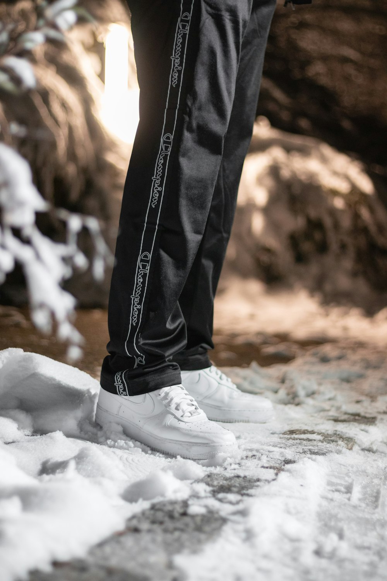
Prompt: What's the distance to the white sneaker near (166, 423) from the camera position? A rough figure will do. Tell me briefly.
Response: 1.5 metres or so.

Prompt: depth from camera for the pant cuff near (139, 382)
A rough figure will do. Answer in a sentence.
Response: I'd estimate 1.5 metres.

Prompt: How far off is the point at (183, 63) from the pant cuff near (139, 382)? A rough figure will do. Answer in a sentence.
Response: It's about 0.6 metres.

